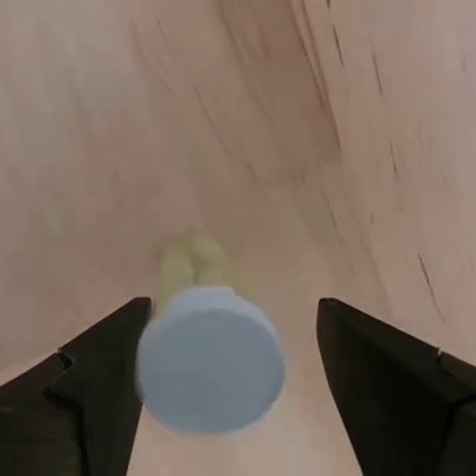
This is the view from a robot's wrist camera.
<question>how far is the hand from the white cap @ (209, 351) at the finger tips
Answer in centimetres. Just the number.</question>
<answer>3.8</answer>
